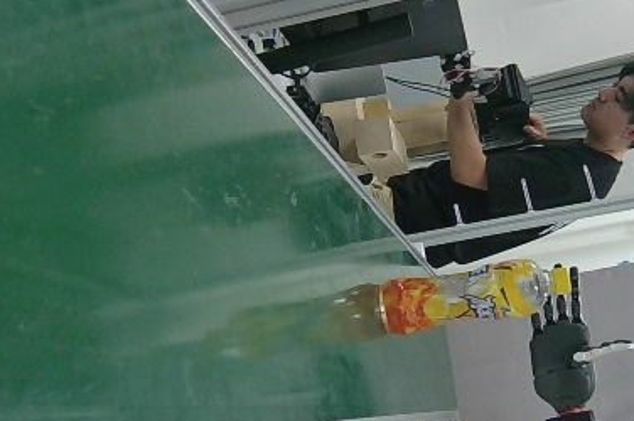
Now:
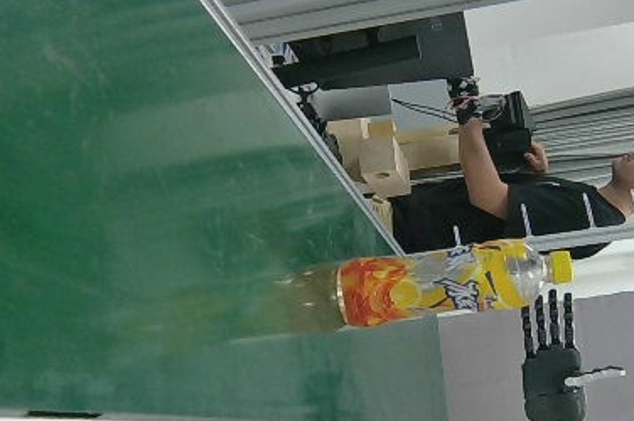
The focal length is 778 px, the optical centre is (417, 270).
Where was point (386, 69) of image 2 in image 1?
[379, 49]
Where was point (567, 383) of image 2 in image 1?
[576, 358]
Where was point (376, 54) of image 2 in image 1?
[367, 34]
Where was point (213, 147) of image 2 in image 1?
[203, 146]
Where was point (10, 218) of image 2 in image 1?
out of view
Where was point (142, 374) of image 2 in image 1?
[140, 392]
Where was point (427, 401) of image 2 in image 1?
[435, 384]
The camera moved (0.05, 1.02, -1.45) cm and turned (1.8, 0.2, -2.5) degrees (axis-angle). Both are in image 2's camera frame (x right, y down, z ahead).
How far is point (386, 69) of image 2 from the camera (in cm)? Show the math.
In image 1: (379, 49)
Lens distortion: small
Corrected for the turn = (379, 49) rotated by (-1.8, -0.2, 2.5) degrees = (386, 74)
Disparity in y = 74 − 69 = 5 px, too small to triangulate
Depth ≈ 149.5 cm
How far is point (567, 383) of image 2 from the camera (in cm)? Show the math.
In image 1: (576, 358)
Lens distortion: small
Corrected for the turn = (576, 358) rotated by (-1.8, -0.2, 2.5) degrees = (569, 390)
Disparity in y = 390 − 383 = 7 px, too small to triangulate
Depth ≈ 140.2 cm
